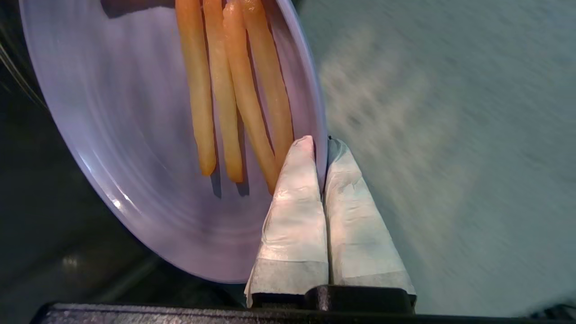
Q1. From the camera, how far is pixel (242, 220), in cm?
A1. roughly 19.9 cm

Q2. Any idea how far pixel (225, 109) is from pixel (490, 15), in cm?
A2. roughly 14.8 cm

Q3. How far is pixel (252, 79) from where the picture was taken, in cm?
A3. roughly 15.6 cm

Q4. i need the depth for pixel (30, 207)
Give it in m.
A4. roughly 0.252 m

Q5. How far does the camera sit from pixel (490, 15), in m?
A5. roughly 0.146 m

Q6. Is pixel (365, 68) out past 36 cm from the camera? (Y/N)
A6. N

